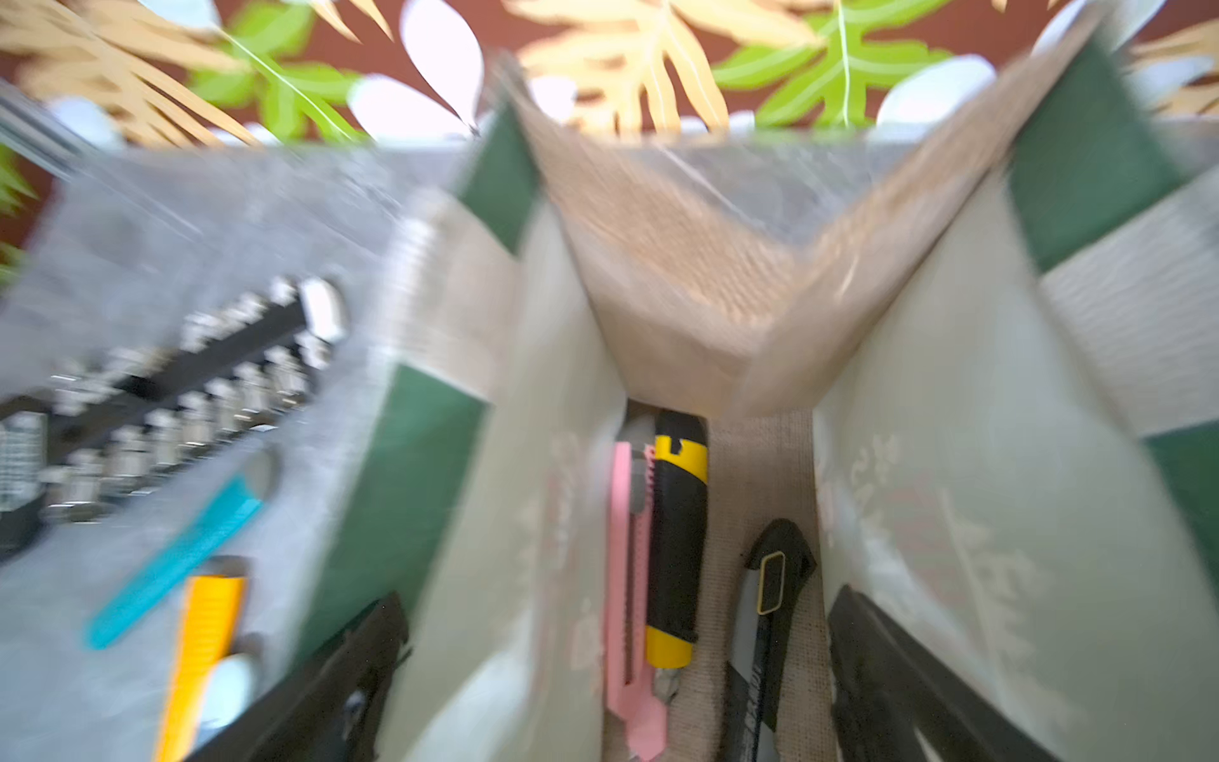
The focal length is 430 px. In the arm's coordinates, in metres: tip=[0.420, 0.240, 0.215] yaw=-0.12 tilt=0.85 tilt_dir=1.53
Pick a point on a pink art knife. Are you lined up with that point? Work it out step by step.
Pink art knife: pixel (627, 580)
Going straight down, the gripper lands at: (637, 588)
Error right in the image ≈ -0.007 m
Error up in the image ≈ 0.004 m
Image right, in the arm's axes = (cos(yaw), sin(yaw)) = (cos(-0.12), sin(-0.12)) = (0.993, -0.120)
Image up, in the arm's axes = (-sin(yaw), cos(yaw)) = (0.120, 0.993)
Move = error right × image right + error up × image up = -0.007 × (0.993, -0.120) + 0.004 × (0.120, 0.993) = (-0.006, 0.005) m
Goal = tip + move = (0.420, 0.240) + (-0.006, 0.005) = (0.414, 0.245) m
Length of the move = √((-0.006)² + 0.005²) = 0.008 m
Lined up (within 0.02 m)? 0.008 < 0.02, so yes
